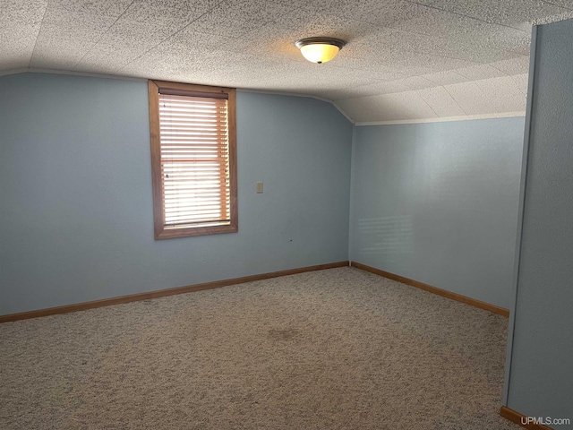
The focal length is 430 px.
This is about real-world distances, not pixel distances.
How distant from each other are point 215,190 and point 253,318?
1.45 meters

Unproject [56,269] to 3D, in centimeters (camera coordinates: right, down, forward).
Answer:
(-199, 47, 376)

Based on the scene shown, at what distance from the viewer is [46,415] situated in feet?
7.69

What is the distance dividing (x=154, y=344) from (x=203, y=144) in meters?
2.01

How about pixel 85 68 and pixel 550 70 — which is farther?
pixel 85 68

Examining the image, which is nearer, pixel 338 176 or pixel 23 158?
pixel 23 158

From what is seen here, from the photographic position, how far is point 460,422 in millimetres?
2330

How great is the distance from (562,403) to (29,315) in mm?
3842

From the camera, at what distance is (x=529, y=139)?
216 cm

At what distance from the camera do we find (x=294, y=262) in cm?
510

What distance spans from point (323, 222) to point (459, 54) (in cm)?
281

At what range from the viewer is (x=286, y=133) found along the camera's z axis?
4.82 meters

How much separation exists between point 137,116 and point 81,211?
3.23ft

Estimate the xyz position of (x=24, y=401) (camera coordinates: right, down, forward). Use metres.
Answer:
(-1.48, 1.06, 2.46)

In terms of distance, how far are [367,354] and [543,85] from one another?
6.59 feet

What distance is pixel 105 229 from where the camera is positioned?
12.9 feet

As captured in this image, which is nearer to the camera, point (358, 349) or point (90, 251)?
point (358, 349)

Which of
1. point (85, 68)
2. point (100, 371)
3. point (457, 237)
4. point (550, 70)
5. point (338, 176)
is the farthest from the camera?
point (338, 176)

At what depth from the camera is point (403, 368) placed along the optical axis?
2.88 m

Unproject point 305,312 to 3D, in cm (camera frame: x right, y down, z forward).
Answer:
(17, 87, 389)

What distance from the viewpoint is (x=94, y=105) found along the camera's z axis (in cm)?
378

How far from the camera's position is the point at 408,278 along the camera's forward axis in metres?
4.75

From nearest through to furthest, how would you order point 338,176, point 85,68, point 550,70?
point 550,70 → point 85,68 → point 338,176
